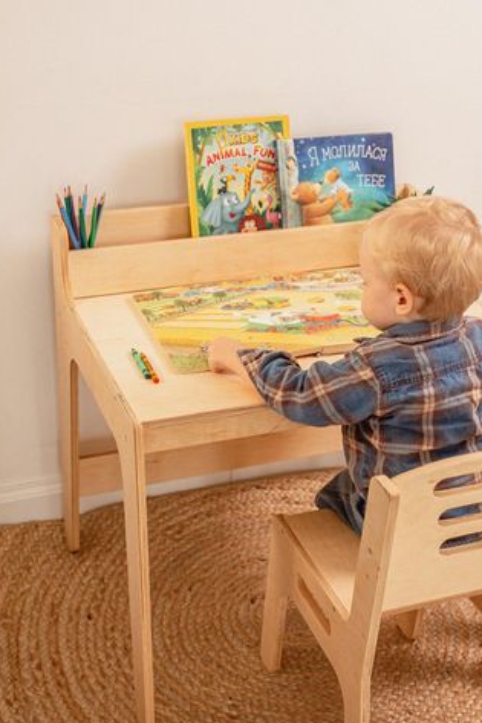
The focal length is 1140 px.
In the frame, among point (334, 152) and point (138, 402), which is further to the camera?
point (334, 152)

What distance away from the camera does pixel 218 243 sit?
83.7 inches

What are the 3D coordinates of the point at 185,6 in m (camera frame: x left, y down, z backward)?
(0.10, -0.64, -2.06)

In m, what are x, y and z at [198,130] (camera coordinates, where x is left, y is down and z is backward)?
(0.08, -0.43, -2.14)

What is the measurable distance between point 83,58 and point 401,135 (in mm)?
678

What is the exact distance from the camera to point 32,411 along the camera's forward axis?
231 cm

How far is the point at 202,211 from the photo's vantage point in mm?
2168

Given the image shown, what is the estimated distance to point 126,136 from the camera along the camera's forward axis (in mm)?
2119

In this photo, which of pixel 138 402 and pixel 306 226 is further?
pixel 306 226

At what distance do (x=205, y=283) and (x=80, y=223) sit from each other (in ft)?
0.84

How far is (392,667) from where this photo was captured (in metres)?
2.05

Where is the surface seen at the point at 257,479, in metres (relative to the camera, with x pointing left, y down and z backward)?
(-0.04, 0.26, -2.57)

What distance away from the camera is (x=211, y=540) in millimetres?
2381

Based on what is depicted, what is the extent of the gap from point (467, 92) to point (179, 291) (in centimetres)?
76

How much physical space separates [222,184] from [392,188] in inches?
14.0

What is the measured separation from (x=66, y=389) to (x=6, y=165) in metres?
0.43

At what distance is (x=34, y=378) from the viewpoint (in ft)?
7.48

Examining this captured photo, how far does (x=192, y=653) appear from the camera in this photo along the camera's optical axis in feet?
6.84

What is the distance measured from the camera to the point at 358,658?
5.28 feet

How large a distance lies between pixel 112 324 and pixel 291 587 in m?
0.54
